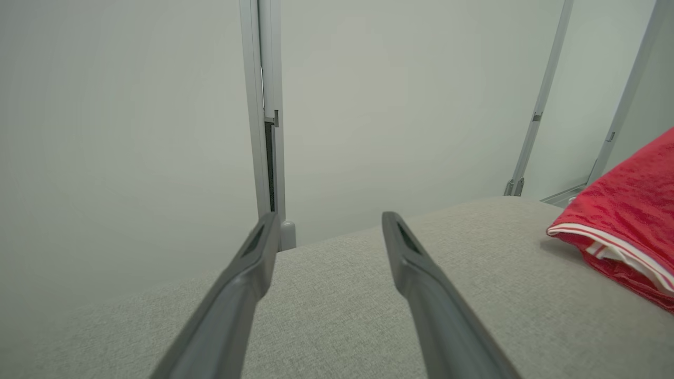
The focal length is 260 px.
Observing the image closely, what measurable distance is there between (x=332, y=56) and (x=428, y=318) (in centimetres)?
59.5

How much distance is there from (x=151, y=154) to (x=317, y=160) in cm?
33.6

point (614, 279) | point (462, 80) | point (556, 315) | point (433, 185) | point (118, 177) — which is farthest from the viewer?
point (433, 185)

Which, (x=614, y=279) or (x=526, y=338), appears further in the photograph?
(x=614, y=279)

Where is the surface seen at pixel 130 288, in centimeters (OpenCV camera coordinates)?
(-43.8, 18.4, 52.1)

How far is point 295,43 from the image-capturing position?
0.509 metres

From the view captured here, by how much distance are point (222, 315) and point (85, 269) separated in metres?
0.623

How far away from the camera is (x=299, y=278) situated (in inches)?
10.71

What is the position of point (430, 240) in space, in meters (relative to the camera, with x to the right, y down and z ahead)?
(0.127, 0.055, 0.350)

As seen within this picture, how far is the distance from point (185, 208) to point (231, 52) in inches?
12.51

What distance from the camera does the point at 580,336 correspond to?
20.7cm

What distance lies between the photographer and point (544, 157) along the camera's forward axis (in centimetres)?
111.6

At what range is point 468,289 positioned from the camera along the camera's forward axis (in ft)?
0.842

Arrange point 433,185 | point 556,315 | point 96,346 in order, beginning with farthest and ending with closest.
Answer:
1. point 433,185
2. point 556,315
3. point 96,346

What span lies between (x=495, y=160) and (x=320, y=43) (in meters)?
0.820

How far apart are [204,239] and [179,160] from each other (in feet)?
0.597

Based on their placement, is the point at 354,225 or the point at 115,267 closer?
the point at 115,267

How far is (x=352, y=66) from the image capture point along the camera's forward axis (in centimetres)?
58.1

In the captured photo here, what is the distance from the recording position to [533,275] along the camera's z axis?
0.281 metres

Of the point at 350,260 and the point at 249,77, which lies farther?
the point at 249,77

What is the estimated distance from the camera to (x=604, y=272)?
0.286 meters

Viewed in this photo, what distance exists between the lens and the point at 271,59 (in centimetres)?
50.0

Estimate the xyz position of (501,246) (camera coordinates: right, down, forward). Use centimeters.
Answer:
(21.9, 6.1, 34.0)
